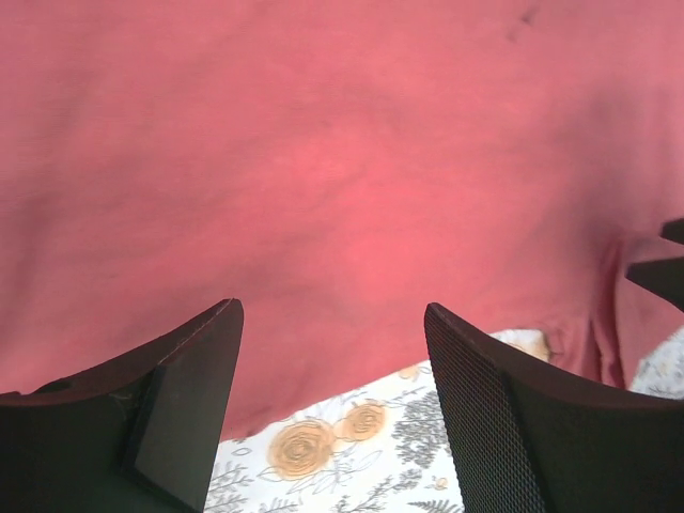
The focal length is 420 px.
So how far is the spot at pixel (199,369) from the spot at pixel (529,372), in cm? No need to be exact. Around 8 cm.
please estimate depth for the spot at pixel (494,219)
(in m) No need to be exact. 0.25 m or so.
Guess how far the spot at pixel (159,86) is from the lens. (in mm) I'd estimate 175 mm.
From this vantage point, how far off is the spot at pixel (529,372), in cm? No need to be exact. Around 8 cm.
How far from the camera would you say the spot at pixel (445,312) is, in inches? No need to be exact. 5 in.
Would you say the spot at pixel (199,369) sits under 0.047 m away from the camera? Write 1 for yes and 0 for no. 0
